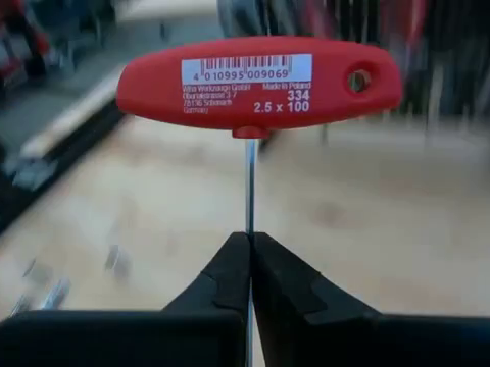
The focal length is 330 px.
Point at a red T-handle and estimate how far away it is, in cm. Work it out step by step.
Position in the image: (251, 86)
Endpoints: (118, 87), (400, 87)
Size in the image = 400 - 118 = 282 px
Real size ≈ 7.5 cm
Depth = focal length * real size / size in the image = 330 * 7.5 / 282 = 8.8 cm
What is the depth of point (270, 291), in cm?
7.8
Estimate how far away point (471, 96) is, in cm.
30.2
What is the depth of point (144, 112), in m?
0.093
